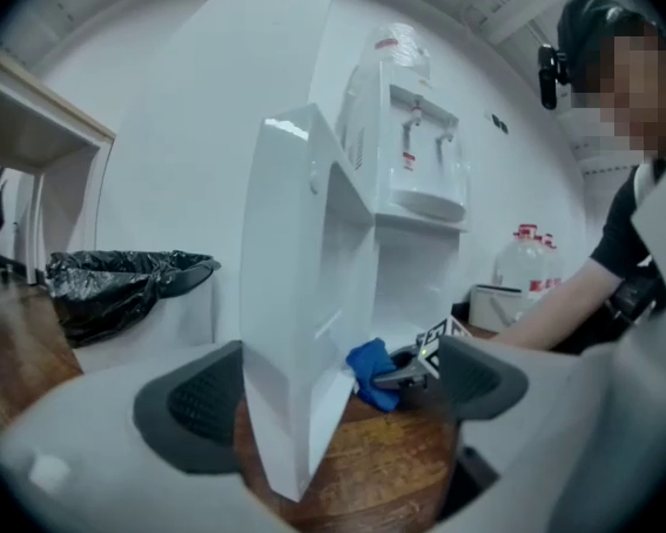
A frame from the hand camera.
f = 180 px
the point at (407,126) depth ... 34.8 cm
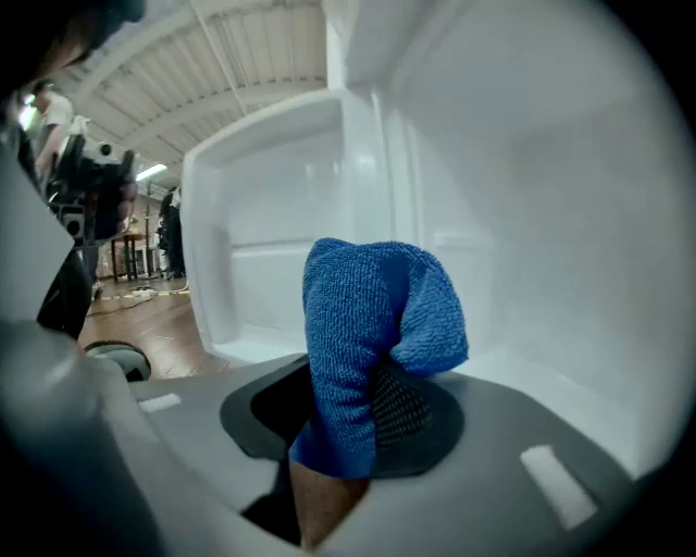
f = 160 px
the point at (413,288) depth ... 8.0 cm
